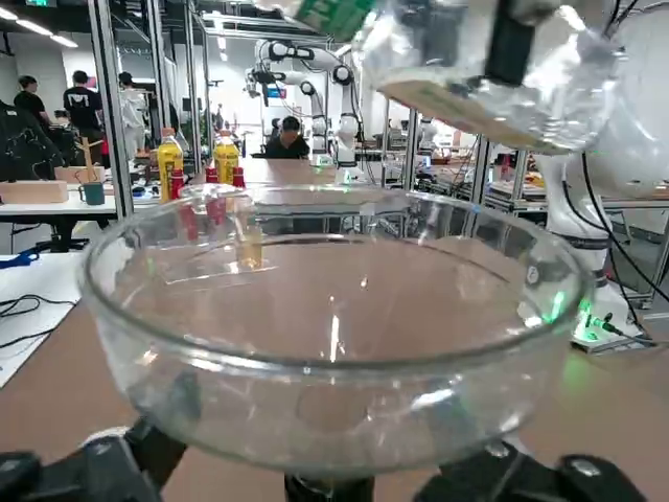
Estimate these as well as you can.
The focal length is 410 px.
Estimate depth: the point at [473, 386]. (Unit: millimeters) 77 mm
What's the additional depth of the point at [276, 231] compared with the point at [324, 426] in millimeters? 115 mm
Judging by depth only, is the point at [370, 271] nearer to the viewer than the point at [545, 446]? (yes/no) yes
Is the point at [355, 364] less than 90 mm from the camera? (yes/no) yes
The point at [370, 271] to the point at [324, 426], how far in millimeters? 115 mm
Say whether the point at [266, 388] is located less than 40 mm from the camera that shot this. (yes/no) no
